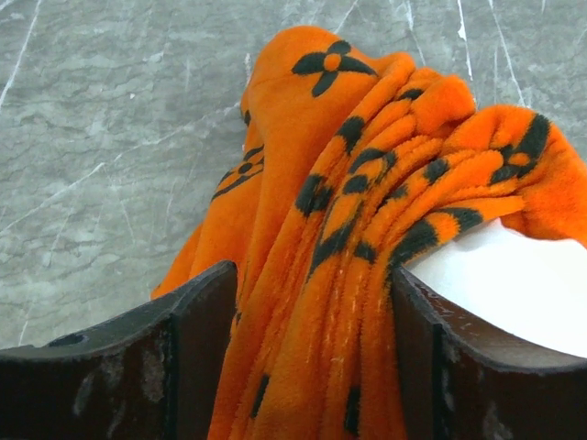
How far is the point at (358, 384) located from the point at (43, 319)?
a: 223cm b: 110cm c: 55cm d: 27cm
d
How far is the point at (561, 111) located from the point at (282, 82)?
a: 13cm b: 21cm c: 33cm
c
How far is the point at (456, 148) located from the point at (77, 171)?
a: 28cm b: 13cm
a
What's the z-distance of the point at (77, 171) from the camera?
a: 17cm b: 111cm c: 60cm d: 32cm
d
Report the depth value at the point at (434, 153).
a: 30cm b: 18cm
b
Going by depth from the camera, is the point at (43, 319) the nearer one relative to the point at (282, 82)?
a: No b: Yes
a
